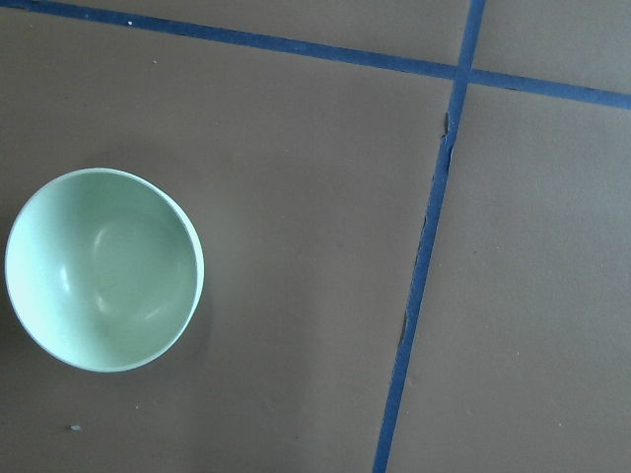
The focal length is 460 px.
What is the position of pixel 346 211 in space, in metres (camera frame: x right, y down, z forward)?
(0.022, -0.018, 0.337)

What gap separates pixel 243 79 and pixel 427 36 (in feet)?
0.449

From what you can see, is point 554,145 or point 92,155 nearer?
point 554,145

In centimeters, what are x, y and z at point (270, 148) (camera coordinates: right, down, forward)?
(-3.4, -6.5, 33.9)

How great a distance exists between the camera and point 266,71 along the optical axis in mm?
336

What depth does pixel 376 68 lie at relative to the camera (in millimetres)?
330

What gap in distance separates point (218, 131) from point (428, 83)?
15.8 cm

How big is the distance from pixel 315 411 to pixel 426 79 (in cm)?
26.0

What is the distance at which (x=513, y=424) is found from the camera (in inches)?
13.19

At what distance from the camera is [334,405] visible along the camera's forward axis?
1.135 ft

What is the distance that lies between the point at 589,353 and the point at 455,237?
12.7cm

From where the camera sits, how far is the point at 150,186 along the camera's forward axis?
29.8 cm

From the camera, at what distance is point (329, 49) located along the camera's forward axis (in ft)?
1.087

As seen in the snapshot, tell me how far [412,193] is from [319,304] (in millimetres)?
107

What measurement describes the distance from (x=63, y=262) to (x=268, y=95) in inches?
7.55

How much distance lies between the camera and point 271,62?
33.6 cm

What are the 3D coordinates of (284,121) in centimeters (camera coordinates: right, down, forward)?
(-2.4, -8.4, 33.7)

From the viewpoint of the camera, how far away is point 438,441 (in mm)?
340

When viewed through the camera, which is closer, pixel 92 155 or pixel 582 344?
pixel 582 344

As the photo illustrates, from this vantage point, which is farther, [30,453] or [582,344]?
[30,453]

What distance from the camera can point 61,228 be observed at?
1.047ft
